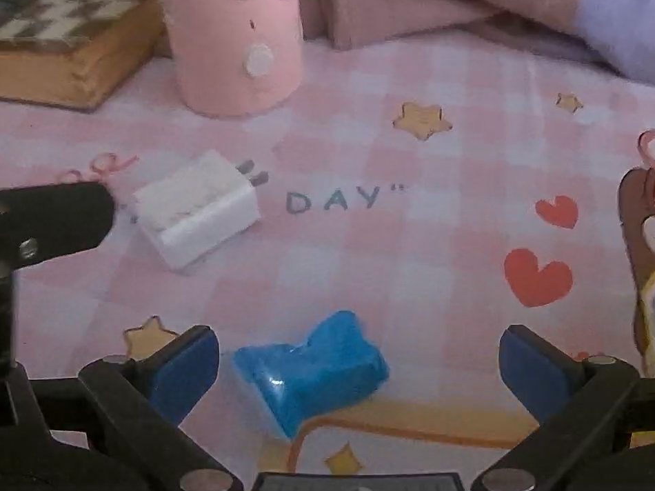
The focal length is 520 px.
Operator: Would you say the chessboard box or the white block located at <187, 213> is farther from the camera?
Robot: chessboard box
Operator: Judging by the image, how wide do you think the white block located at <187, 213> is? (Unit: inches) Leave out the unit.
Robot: 2.1
